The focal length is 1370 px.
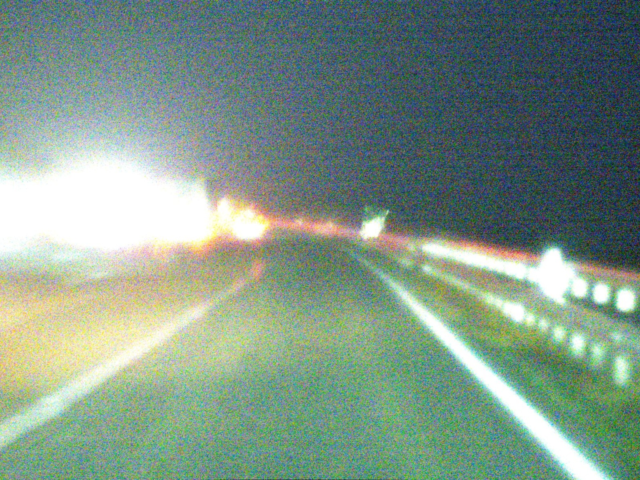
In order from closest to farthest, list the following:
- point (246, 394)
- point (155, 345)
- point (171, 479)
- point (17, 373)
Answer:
point (171, 479) → point (246, 394) → point (17, 373) → point (155, 345)

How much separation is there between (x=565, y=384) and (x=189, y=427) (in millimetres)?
4877

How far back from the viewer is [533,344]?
1734 centimetres

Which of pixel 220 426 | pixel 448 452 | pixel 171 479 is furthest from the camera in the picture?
pixel 220 426

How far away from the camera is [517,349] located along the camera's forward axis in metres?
16.7

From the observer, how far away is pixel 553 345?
17.0 meters

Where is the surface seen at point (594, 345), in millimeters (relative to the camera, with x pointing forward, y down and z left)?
(16066, 1223, -3207)

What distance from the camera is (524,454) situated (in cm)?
910

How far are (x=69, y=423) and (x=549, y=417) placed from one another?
146 inches

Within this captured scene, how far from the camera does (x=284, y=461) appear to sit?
8.66m

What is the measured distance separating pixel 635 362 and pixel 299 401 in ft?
12.9

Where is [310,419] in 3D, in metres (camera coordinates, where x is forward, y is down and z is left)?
(10.24, 1.33, 0.07)

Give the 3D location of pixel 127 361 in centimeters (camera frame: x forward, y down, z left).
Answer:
(1416, 124, 200)

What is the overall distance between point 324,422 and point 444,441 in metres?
1.09

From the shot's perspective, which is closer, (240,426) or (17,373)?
(240,426)

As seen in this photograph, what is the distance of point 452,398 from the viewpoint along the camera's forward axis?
39.8 ft

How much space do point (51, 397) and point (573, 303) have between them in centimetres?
722

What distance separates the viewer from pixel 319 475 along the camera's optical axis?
816 centimetres

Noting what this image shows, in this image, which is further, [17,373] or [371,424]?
[17,373]

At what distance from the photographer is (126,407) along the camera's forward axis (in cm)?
1073

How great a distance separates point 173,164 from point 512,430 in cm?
6877

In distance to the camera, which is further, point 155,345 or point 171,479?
point 155,345

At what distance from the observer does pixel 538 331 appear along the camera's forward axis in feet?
65.1
